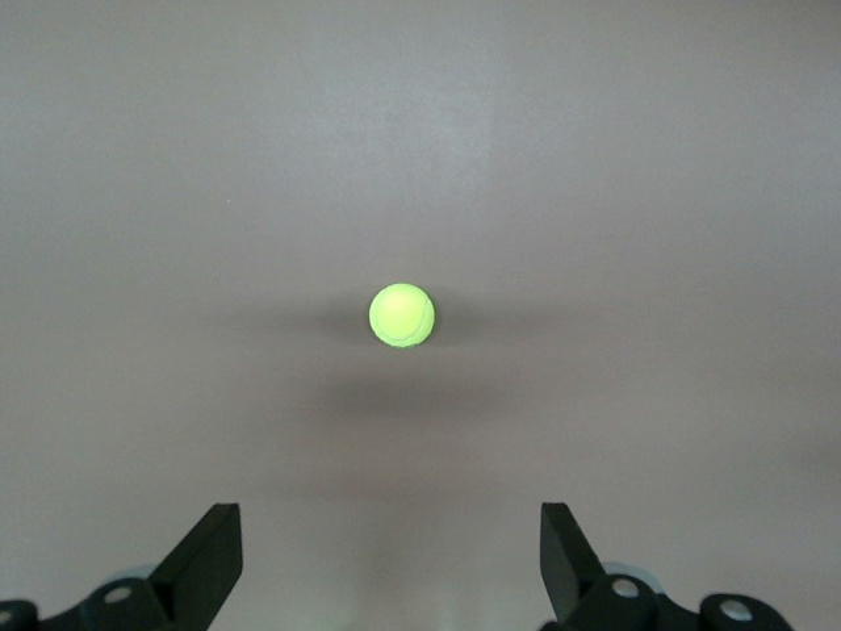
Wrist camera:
Width-wise, the ball at (x=401, y=314) comes in at 6 cm.
